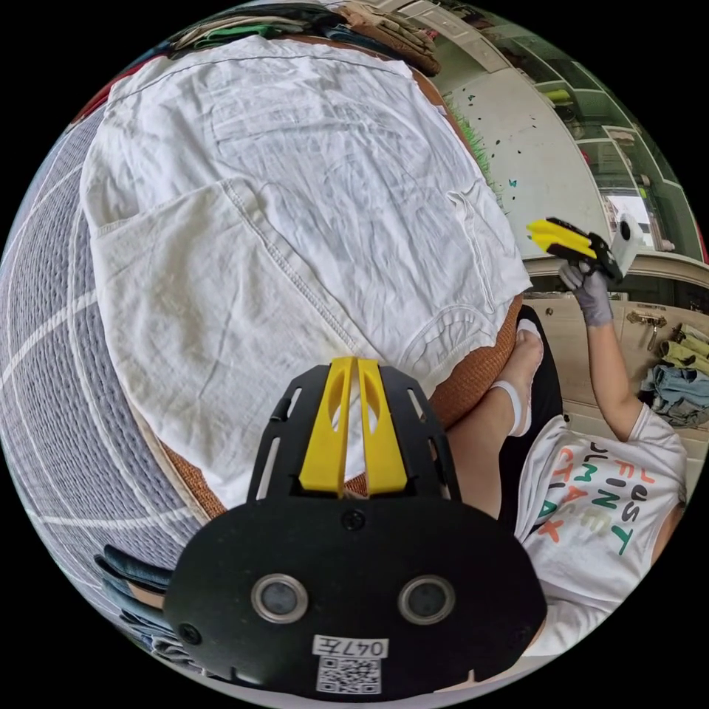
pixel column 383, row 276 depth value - 249mm
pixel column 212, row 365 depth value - 156mm
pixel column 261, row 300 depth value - 178mm
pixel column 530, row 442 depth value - 384mm
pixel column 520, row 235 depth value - 1121mm
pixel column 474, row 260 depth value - 348mm
